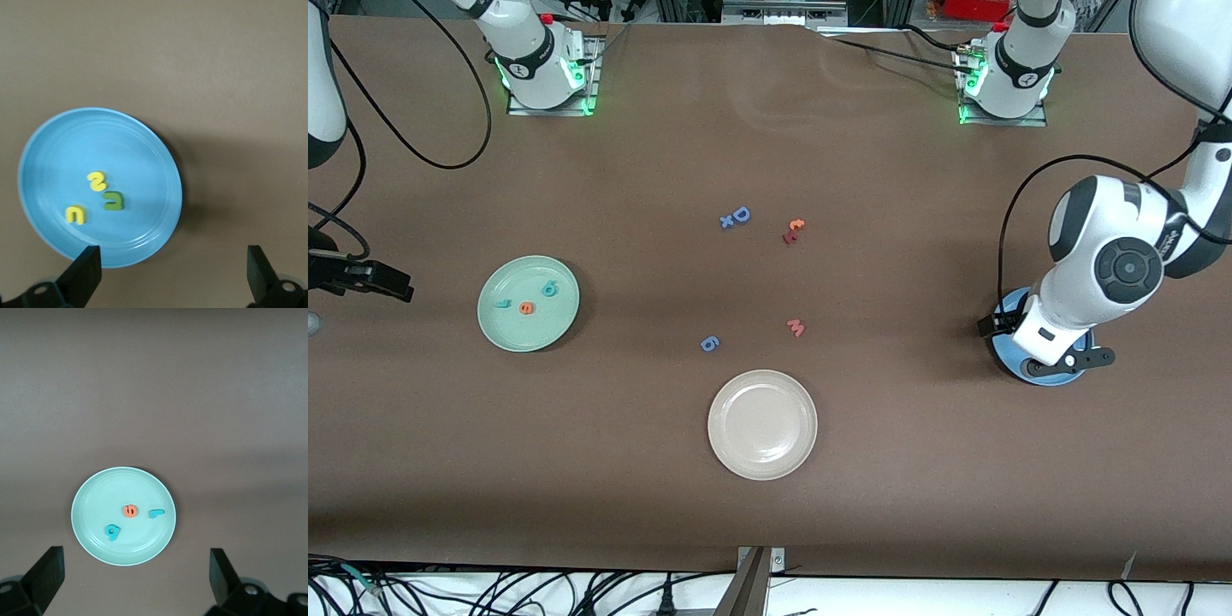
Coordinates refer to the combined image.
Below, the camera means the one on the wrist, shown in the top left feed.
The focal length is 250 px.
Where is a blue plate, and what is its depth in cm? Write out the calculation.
Position in the image: (54, 161)
Endpoints: (18, 188), (182, 188)
Size in pixels = 182 - 18 = 164 px
Real size ≈ 19.5 cm
Distance = focal length · real size / size in pixels = 250 · 19.5 / 164 = 29.7 cm
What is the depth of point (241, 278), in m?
0.32
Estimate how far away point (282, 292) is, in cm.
10.0
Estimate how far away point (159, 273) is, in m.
0.33
